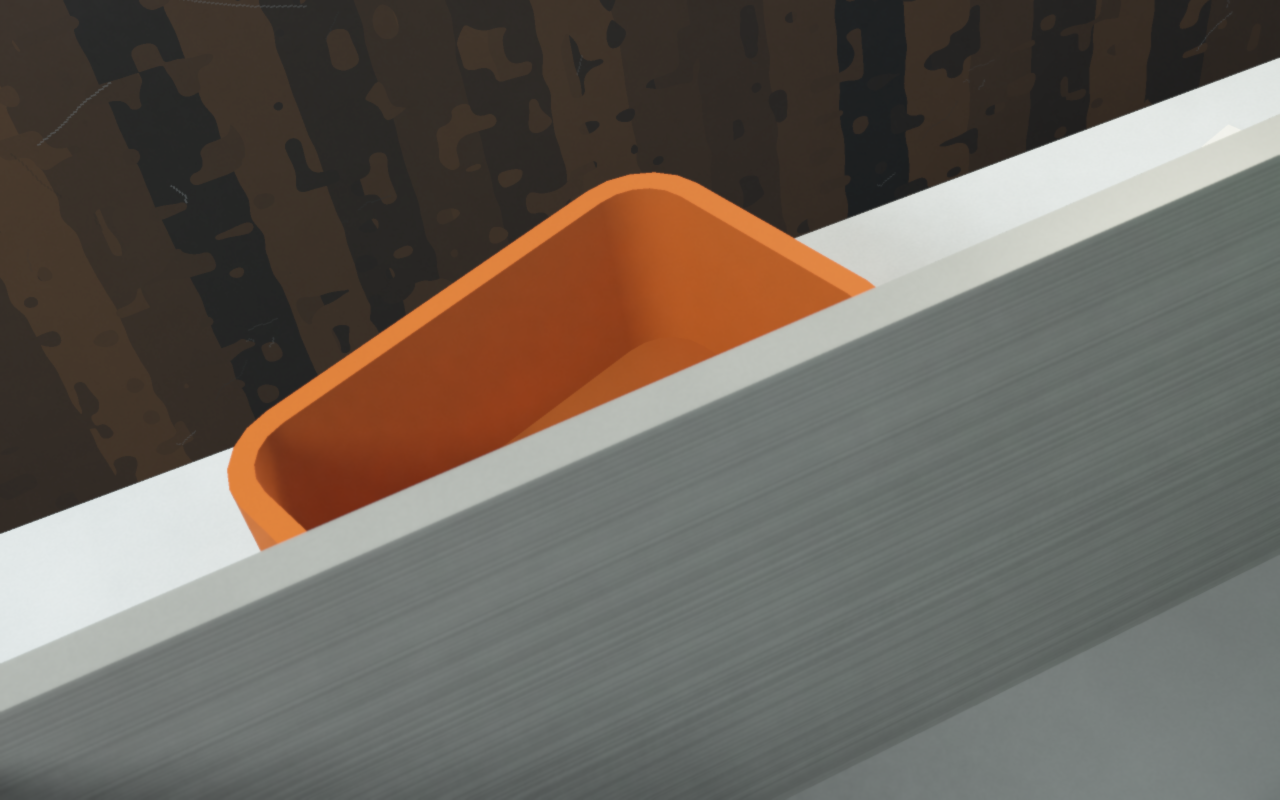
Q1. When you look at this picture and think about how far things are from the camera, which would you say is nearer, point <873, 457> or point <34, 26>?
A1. point <873, 457>

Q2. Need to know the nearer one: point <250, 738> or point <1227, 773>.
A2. point <250, 738>

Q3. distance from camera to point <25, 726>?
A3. approximately 21 centimeters

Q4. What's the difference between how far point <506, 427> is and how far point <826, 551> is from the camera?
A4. approximately 12 centimeters

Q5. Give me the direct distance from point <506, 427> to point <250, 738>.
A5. approximately 16 centimeters

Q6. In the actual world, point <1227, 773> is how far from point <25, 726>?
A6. approximately 22 centimeters

